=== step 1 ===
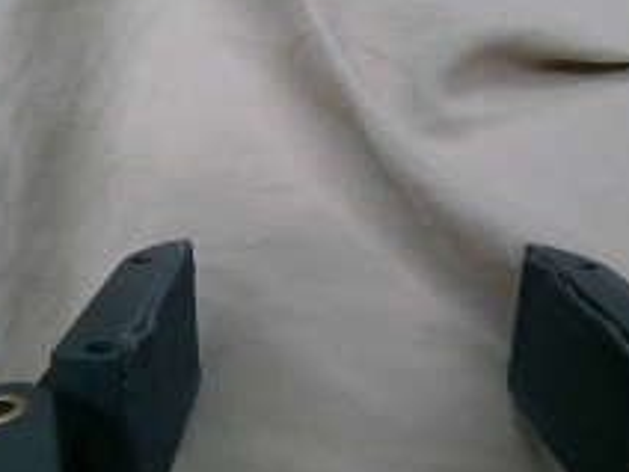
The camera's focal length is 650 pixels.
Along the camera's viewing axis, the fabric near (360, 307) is 4.0 in out.
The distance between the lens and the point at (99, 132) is 4.8 in.
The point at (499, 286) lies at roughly 4.1 in from the camera.
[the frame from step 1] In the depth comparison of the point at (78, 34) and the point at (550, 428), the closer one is the point at (550, 428).
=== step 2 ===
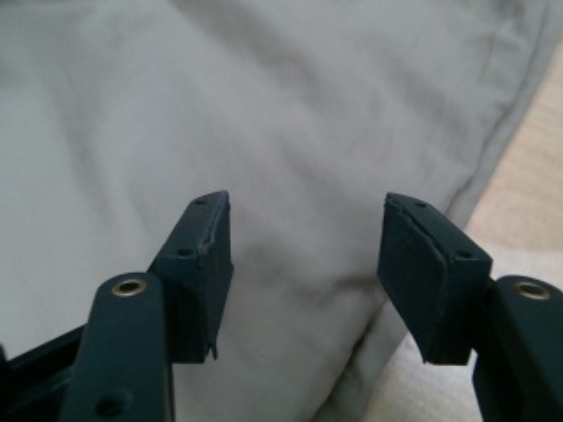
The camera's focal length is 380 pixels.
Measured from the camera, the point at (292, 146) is 6.0 in away.
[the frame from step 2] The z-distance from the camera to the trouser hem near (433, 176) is 5.7 in.
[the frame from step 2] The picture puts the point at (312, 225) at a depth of 4.9 in.
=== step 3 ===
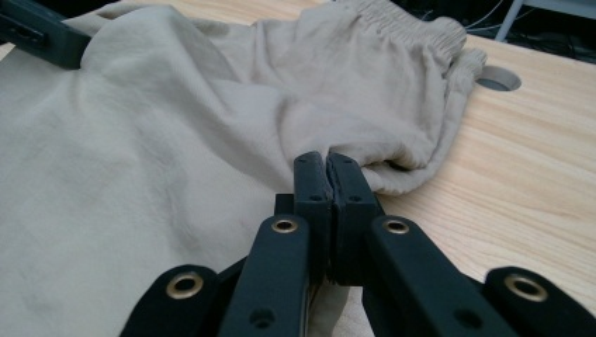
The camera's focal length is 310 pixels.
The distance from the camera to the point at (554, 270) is 7.4 in.
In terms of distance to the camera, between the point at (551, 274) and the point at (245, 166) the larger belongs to the point at (551, 274).
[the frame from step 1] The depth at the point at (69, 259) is 4.2 in.
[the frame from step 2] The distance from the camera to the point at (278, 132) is 6.2 in.
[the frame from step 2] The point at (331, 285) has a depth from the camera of 4.2 in.
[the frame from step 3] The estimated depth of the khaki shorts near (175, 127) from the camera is 5.5 in.
